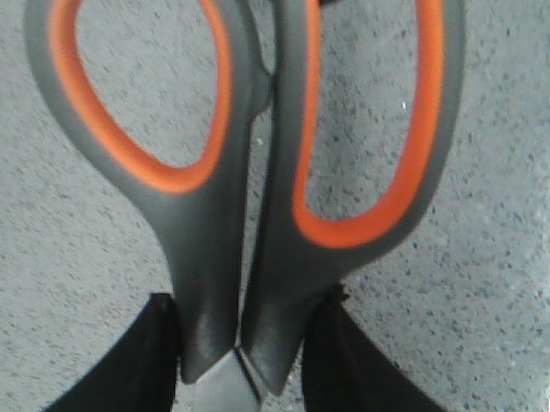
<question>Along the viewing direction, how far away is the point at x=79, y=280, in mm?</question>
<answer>It's about 335mm away.</answer>
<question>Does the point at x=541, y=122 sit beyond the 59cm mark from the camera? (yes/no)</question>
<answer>no</answer>
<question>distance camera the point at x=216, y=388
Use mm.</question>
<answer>118mm, roughly.</answer>
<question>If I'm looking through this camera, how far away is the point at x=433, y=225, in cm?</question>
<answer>It's about 27.2cm away.</answer>
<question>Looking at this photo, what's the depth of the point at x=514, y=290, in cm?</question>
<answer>About 26.2cm from the camera.</answer>
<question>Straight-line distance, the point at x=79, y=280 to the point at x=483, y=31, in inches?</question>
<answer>Just about 10.5in.</answer>
